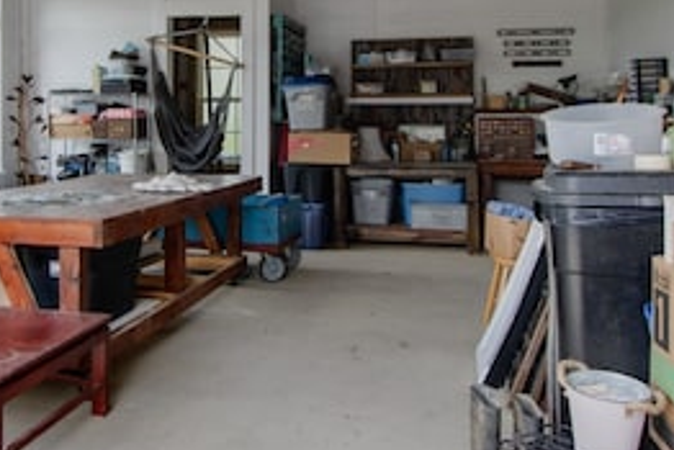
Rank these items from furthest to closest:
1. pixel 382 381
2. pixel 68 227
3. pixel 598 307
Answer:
pixel 382 381 > pixel 68 227 > pixel 598 307

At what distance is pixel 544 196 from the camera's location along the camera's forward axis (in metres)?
2.00

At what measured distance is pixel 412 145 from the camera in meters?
7.98

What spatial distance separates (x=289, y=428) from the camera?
3148 millimetres

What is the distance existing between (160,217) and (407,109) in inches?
210

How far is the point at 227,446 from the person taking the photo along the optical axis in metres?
2.95

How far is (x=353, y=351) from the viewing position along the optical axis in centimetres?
417

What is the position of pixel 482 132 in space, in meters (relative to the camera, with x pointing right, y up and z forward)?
(1.50, 1.02, 7.68)

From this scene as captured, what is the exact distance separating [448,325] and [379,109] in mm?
4388

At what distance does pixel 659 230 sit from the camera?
1.93 m

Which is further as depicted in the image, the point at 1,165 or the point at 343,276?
the point at 1,165

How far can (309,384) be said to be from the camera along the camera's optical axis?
3.65 m

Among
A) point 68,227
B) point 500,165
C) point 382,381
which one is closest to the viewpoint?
point 68,227

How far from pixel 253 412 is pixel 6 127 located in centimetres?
581

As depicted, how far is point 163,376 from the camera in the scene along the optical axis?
3654 millimetres

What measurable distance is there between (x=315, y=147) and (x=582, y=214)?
18.1 feet

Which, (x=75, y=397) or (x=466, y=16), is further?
(x=466, y=16)

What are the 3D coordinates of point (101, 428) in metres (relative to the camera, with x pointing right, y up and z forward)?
(-1.00, -0.83, 3.04)

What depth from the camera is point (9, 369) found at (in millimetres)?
2429

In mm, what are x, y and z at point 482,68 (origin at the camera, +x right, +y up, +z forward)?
(1692, 1895, 8506)

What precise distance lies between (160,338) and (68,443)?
4.54ft

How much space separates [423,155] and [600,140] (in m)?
5.78

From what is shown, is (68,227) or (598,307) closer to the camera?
(598,307)
